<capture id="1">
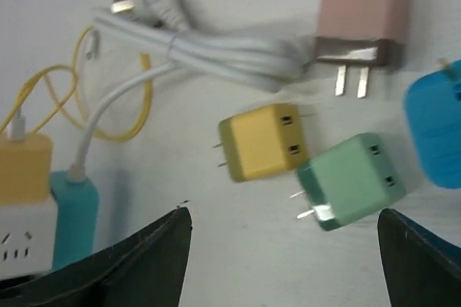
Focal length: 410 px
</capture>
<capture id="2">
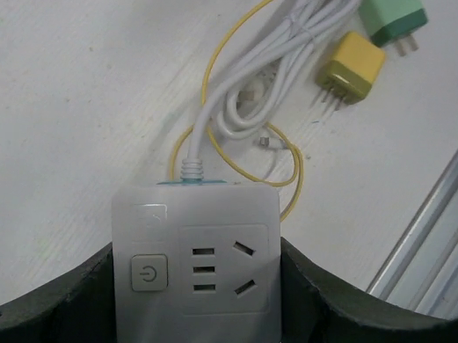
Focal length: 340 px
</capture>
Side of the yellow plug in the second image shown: right.
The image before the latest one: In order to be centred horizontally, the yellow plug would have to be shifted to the right.
